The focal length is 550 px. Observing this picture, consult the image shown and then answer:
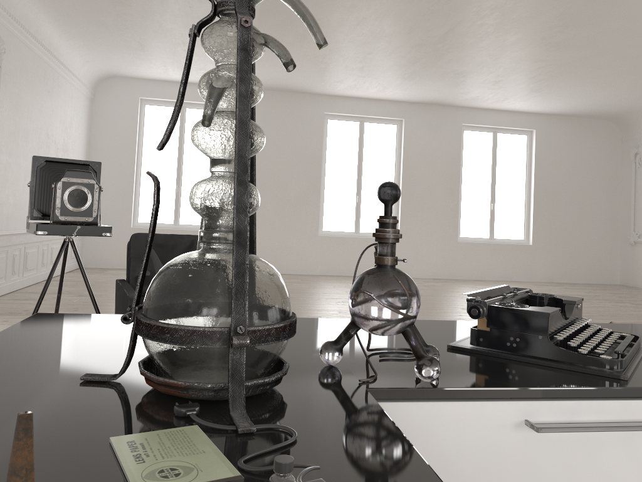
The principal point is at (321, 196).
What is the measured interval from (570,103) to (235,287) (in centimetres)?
1221

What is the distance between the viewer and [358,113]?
12.0 metres

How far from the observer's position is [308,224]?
11.7 meters

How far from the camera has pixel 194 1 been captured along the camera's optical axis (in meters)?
7.00

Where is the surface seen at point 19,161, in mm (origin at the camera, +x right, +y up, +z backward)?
(-3997, 464, -7354)

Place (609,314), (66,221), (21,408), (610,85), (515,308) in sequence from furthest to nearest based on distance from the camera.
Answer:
(610,85)
(609,314)
(66,221)
(515,308)
(21,408)

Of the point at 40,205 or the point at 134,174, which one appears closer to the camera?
the point at 40,205

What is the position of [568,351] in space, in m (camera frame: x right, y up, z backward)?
(0.44, -0.28, -0.99)

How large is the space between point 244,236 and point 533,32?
7.79 metres

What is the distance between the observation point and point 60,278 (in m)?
4.27

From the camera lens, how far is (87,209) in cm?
404

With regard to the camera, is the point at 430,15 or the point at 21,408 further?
the point at 430,15

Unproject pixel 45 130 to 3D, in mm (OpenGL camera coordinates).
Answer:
(-4133, 985, -8313)

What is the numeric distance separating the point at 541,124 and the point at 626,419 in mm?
12822

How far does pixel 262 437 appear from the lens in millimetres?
608

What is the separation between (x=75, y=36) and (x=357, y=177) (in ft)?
20.1

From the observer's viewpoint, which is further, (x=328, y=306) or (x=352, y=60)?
(x=352, y=60)

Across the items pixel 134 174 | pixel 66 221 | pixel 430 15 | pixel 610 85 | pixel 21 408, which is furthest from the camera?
pixel 134 174

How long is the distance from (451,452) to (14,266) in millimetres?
7774

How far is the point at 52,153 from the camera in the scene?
28.7 ft

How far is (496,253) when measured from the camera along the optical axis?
40.7 feet

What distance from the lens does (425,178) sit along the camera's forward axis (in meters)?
12.2

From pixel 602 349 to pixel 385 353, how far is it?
40 centimetres
